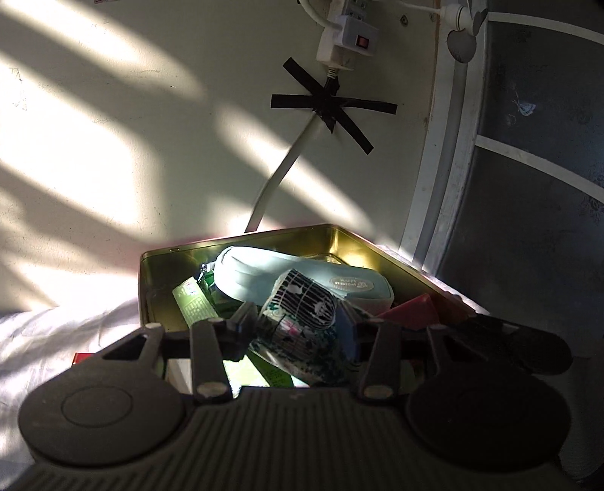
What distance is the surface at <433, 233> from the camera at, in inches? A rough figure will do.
approximately 22 inches

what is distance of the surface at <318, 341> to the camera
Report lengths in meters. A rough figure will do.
approximately 0.14 meters

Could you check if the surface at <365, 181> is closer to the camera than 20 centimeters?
nope

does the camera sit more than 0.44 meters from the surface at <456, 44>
nope

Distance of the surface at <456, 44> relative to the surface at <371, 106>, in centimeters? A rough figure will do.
approximately 18 centimeters

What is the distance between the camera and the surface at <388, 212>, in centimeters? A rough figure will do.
approximately 54 centimeters

